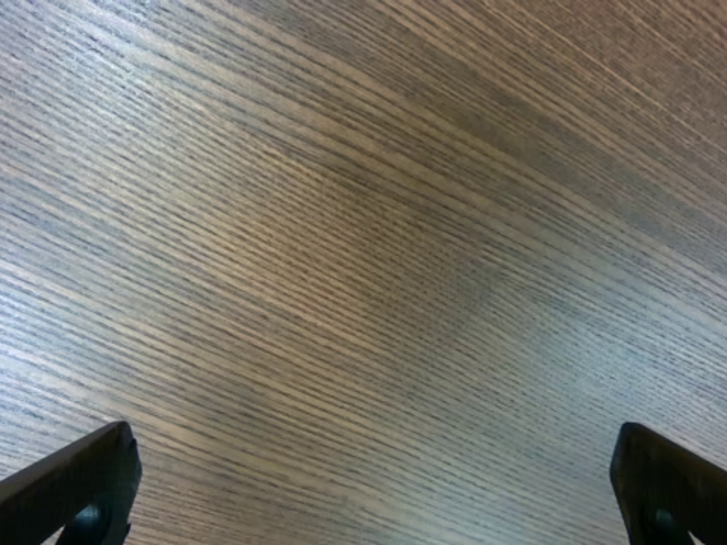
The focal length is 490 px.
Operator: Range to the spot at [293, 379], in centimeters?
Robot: 15.4 cm
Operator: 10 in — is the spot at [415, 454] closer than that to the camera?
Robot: yes
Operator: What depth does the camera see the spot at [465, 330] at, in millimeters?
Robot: 158 mm
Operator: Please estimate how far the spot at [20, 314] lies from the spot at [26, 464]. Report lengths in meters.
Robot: 0.049 m
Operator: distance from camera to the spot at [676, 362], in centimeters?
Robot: 17.5 cm
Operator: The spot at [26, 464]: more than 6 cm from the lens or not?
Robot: yes
